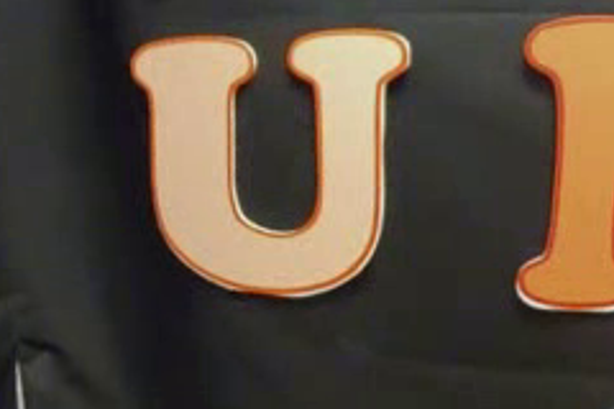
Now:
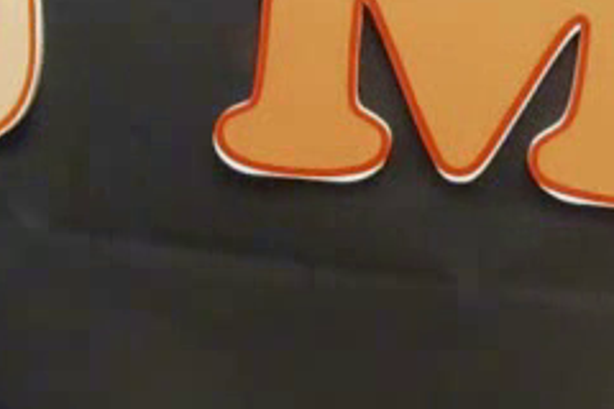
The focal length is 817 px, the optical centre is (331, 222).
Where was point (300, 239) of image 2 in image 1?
[572, 354]
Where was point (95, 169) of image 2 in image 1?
[415, 309]
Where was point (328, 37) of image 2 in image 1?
[598, 210]
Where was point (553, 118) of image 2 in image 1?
out of view
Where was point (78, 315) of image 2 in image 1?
out of view
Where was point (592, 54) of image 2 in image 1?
out of view
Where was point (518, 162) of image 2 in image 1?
out of view
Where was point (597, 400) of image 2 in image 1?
out of view
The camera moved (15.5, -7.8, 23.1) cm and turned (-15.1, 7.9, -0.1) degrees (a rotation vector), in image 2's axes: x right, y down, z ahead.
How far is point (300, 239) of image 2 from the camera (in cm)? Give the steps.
Same point in image 1: (572, 354)
Lens distortion: too large to triangulate
Depth ≈ 59.2 cm
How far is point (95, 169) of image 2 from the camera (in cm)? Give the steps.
Same point in image 1: (415, 309)
Lens distortion: too large to triangulate
Depth ≈ 61.3 cm
